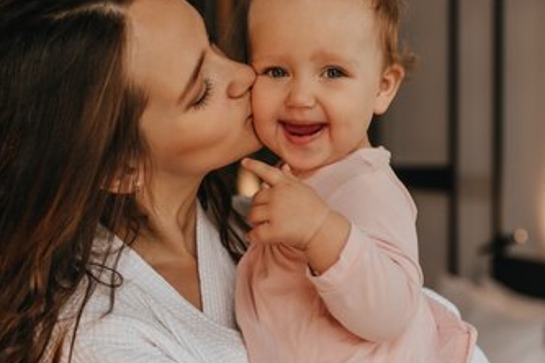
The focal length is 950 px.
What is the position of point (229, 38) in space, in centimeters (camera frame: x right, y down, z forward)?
(-5, -18, 121)

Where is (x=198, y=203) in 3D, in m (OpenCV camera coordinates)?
(-0.10, 0.03, 1.30)

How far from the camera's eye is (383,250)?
3.25 ft

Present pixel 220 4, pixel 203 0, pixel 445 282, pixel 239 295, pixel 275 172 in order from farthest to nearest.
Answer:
1. pixel 220 4
2. pixel 445 282
3. pixel 203 0
4. pixel 239 295
5. pixel 275 172

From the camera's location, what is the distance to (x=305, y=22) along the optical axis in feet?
3.59

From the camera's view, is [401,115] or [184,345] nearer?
[184,345]

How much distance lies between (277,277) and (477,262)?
2.88 metres

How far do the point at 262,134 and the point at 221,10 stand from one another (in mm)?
3039

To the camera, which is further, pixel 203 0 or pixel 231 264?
pixel 203 0

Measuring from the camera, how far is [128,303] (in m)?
1.03

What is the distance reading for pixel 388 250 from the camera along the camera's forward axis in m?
0.99

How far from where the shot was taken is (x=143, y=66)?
40.7 inches

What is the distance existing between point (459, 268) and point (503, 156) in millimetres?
509

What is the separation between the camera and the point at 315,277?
0.94m

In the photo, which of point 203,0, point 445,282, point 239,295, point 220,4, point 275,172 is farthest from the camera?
point 220,4

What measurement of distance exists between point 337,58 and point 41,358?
46 centimetres

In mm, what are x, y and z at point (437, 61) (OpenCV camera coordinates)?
(692, -503, 4000)

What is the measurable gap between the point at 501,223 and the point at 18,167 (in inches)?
116

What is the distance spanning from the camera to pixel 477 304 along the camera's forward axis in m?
3.29

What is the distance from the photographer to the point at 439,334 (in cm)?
115

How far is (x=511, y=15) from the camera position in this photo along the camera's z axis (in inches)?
145

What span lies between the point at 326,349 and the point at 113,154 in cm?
32

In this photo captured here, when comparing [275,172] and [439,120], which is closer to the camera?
[275,172]
